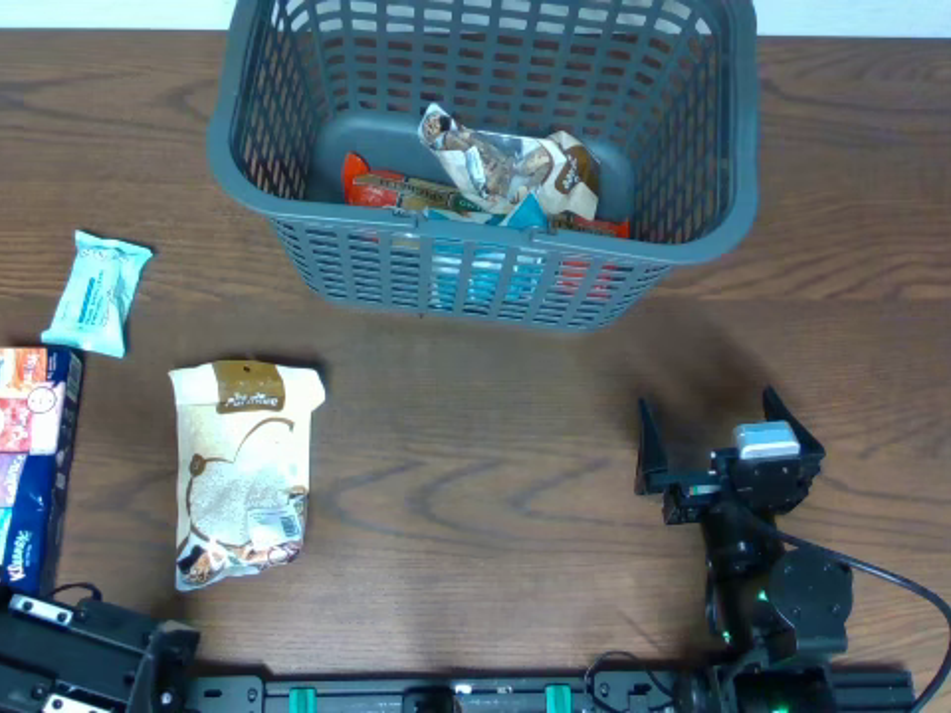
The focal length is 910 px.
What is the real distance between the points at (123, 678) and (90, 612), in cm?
4.3
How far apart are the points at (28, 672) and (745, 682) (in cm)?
48.3
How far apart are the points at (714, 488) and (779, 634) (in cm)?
12.2
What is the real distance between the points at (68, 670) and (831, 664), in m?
0.522
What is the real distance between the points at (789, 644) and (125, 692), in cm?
42.3
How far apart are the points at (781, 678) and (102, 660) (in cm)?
47.1
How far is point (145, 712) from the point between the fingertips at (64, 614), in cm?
7.2
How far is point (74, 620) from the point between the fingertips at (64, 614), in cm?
7.5
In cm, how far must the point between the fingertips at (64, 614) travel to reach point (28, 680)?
7.5
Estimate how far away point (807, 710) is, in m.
0.633
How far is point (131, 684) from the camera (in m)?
0.520
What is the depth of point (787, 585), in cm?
60.1
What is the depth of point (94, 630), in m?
0.511
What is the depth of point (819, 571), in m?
0.605
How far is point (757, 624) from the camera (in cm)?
63.9
